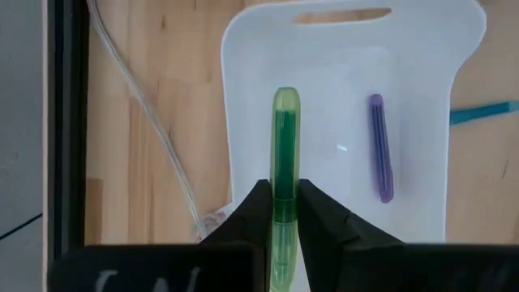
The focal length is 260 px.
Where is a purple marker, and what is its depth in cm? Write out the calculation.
Location: (377, 118)
Edge pixels: (373, 95), (387, 202)
Size in the image = sqrt((387 - 373)**2 + (202 - 95)**2) = 108 px
Actual size ~ 9.2 cm
Depth = focal length * actual size / size in the image = 260 * 9.2 / 108 = 22.1 cm
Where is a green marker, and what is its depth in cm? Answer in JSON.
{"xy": [284, 150], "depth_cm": 9.8}
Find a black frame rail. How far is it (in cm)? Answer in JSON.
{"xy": [67, 11], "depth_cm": 21.3}
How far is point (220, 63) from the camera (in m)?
0.220
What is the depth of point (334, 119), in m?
0.217
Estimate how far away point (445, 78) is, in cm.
21.1
